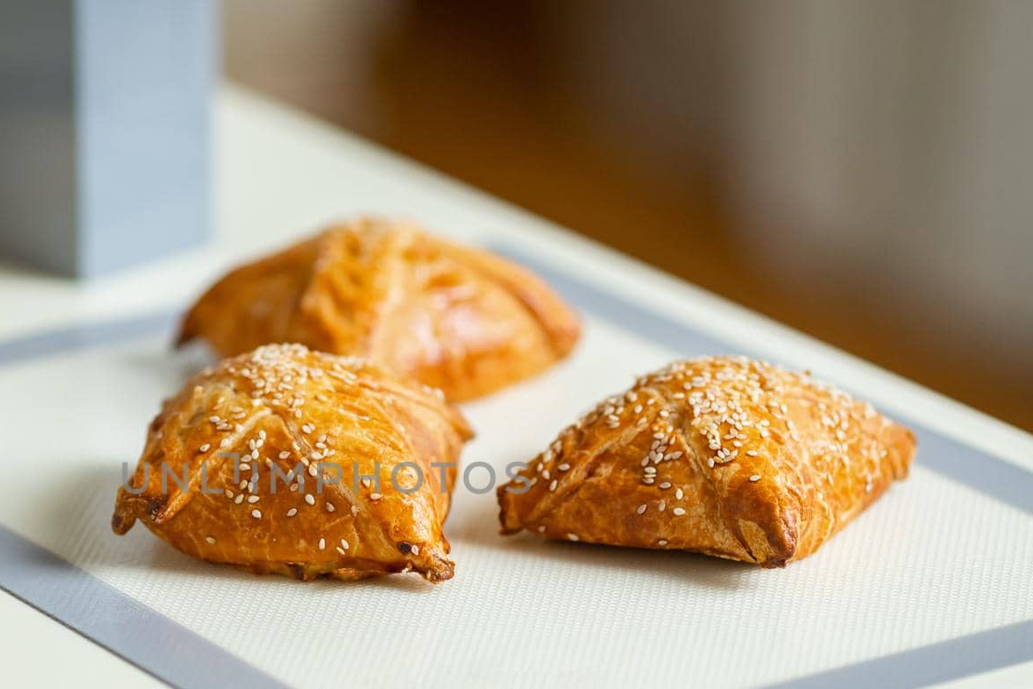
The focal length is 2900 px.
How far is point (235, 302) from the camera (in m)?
0.97
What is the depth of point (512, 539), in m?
0.85
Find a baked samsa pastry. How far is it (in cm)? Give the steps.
Position in the image: (713, 464)
Endpoints: (498, 490), (912, 445)
Size in the image = √((912 − 498)² + (490 − 445)²) = 416 px
Real size ≈ 12.0 cm
Depth = focal length × real size ÷ size in the image = 2900 × 12.0 ÷ 416 = 83.7 cm
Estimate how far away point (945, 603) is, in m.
0.81
